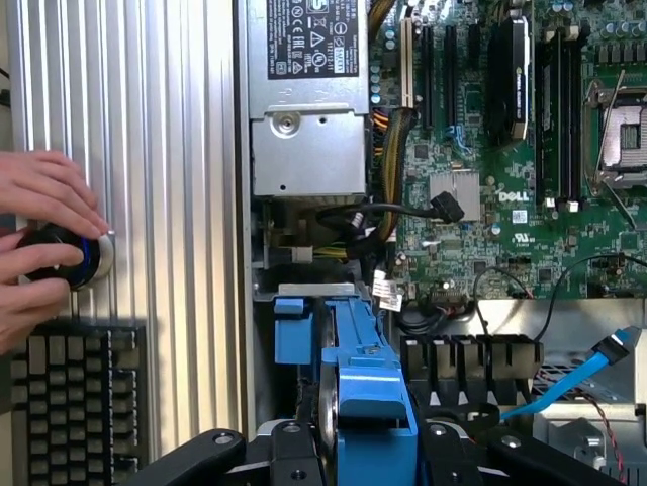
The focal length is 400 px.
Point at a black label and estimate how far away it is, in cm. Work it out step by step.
Position in the image: (314, 34)
Endpoints: (267, 39), (358, 39)
Size in pixels = 358 - 267 = 91 px
Physical size: about 5.0 cm
Distance from the camera = focal length * physical size / size in pixels = 400 * 5.0 / 91 = 22.0 cm
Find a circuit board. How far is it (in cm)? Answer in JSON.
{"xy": [475, 152], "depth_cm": 36.1}
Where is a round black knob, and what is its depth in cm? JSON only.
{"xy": [85, 269], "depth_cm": 37.3}
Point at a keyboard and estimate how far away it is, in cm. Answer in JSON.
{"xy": [71, 396], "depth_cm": 37.3}
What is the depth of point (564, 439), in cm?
26.0
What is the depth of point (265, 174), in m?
0.224
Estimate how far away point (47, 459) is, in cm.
37.8
